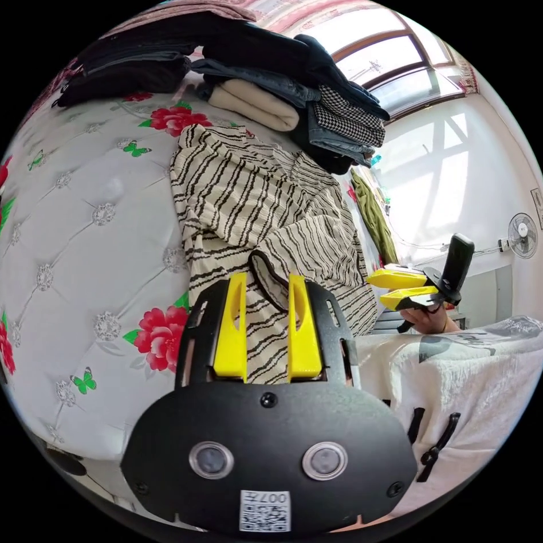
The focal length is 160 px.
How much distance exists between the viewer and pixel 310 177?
0.462 metres

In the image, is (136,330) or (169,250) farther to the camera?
(169,250)

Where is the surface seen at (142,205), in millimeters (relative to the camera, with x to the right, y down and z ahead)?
(-179, -92, 173)

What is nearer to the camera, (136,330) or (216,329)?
(216,329)

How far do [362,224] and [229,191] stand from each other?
66.7cm

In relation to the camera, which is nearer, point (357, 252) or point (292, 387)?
point (292, 387)

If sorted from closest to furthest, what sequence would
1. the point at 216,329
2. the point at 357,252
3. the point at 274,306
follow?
the point at 216,329 → the point at 274,306 → the point at 357,252

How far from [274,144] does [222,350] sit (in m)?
0.514

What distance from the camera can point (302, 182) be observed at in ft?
1.394

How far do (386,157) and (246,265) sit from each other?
2271mm

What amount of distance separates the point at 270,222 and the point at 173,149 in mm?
233

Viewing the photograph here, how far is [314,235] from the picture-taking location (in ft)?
1.144

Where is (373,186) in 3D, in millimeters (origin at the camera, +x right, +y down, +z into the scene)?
(1011, -854, 1304)

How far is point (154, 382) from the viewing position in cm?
13.3

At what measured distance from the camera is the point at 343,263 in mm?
418

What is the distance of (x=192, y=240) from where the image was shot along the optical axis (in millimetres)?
187

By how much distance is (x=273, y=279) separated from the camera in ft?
0.850

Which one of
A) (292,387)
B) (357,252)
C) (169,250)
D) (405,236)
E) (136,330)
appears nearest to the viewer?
(292,387)

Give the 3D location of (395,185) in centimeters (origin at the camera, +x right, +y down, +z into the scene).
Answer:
(145.2, -102.2, 141.3)

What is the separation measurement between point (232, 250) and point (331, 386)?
218 mm

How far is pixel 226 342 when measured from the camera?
0.071 metres

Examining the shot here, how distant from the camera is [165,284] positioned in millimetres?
176

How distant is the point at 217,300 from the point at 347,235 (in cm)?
48.0
